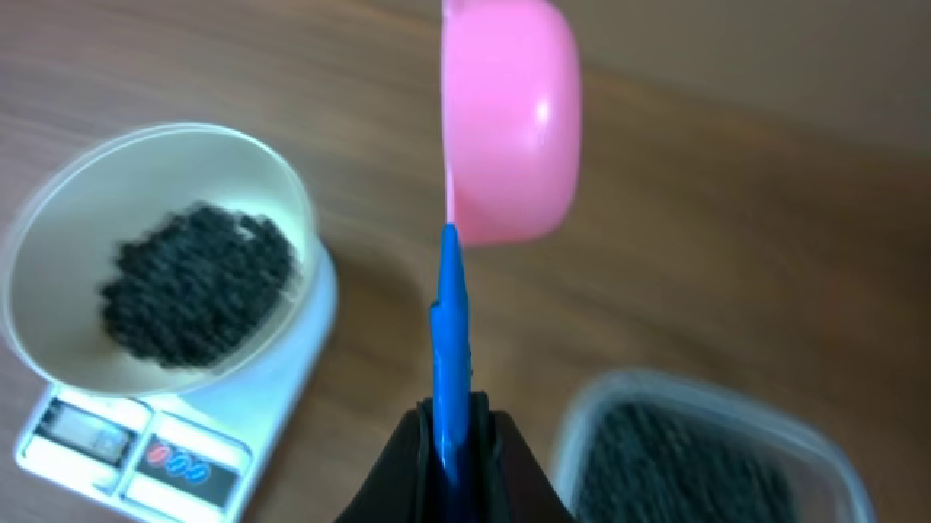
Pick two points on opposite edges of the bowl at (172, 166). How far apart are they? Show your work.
Actual size ≈ 16.4 cm
Edges: (160, 125), (160, 392)
Size in pixels = 392 − 125 = 267 px
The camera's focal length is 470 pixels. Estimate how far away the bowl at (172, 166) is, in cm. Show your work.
Depth = focal length × actual size ÷ size in pixels = 470 × 16.4 ÷ 267 = 28.9 cm
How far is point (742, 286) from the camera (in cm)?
37.4
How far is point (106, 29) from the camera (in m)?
0.463
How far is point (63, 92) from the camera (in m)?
0.432
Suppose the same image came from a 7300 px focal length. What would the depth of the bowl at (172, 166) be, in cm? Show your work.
Depth = focal length × actual size ÷ size in pixels = 7300 × 16.4 ÷ 267 = 448.4 cm
